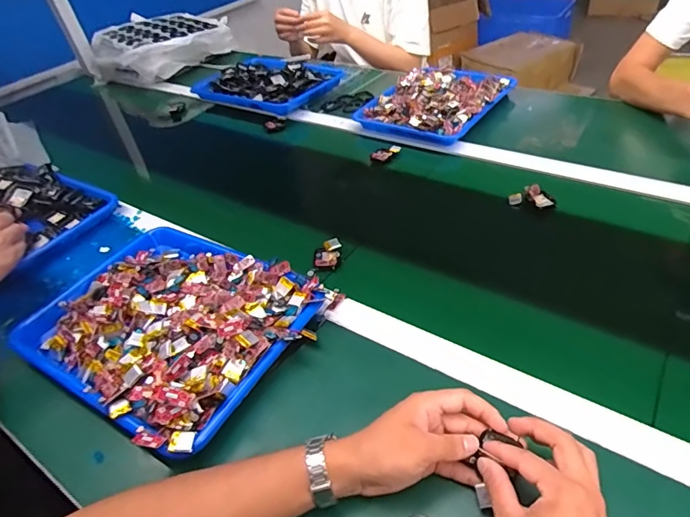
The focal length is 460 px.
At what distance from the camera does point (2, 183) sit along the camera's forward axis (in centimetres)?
86.5

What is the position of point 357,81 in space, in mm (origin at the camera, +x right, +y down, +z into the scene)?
(32, -437, 1123)

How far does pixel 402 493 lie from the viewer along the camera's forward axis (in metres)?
0.404

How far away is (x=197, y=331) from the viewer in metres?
0.509

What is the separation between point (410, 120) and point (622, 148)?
17.38 inches

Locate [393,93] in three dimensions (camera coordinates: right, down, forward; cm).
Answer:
(10.5, -35.2, 96.6)

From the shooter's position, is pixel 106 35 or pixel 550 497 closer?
pixel 550 497

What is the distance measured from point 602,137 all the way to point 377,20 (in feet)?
2.114

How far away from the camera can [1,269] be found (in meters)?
0.561

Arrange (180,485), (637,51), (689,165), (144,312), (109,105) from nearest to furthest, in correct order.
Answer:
(180,485), (144,312), (689,165), (637,51), (109,105)

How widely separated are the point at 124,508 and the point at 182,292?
280mm

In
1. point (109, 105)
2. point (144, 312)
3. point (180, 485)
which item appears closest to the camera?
point (180, 485)

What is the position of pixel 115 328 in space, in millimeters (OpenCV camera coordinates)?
(-274, 85, 569)

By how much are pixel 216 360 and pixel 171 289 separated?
0.164 meters

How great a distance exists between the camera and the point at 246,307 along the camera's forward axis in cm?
54.7

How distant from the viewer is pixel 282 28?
117.7cm

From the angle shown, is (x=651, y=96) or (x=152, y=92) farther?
(x=152, y=92)

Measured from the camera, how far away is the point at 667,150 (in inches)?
31.94

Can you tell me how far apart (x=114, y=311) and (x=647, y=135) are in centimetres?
95.5

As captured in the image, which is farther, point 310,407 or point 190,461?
point 310,407

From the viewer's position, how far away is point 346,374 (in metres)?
0.513

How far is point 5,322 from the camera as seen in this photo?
66.1 centimetres

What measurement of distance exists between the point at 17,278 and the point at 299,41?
888 mm
